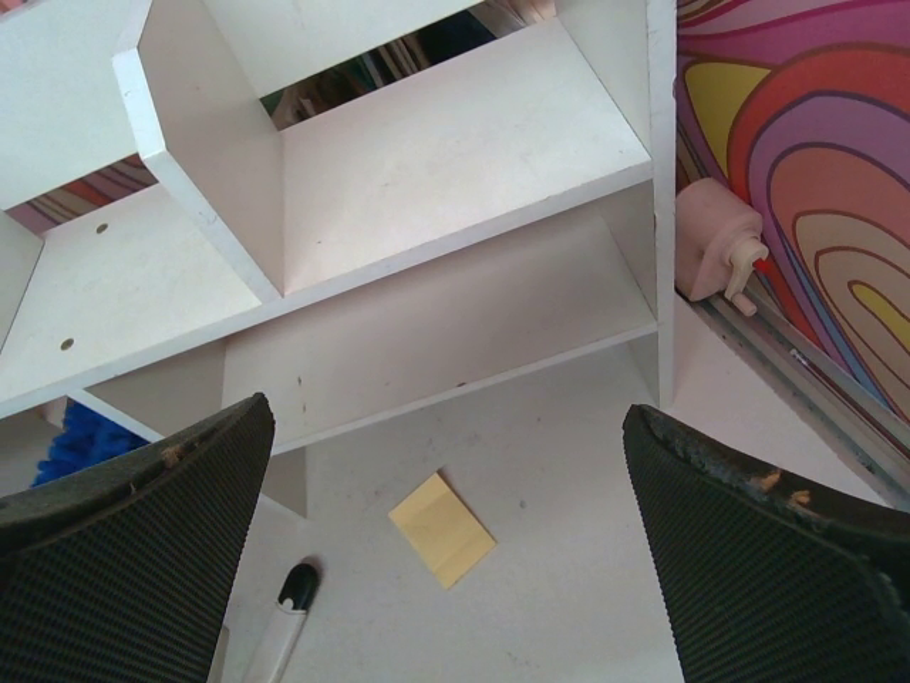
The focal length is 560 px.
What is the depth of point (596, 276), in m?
0.38
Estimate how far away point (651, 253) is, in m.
0.31
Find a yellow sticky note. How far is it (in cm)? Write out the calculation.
Location: (442, 528)
Endpoints: (412, 493), (472, 567)
Size in pixels = √((472 - 412)² + (567 - 493)²) = 95 px
Actual size ≈ 7.6 cm
Depth = focal length · actual size / size in pixels = 560 · 7.6 / 95 = 44.8 cm
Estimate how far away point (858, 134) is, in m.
0.32
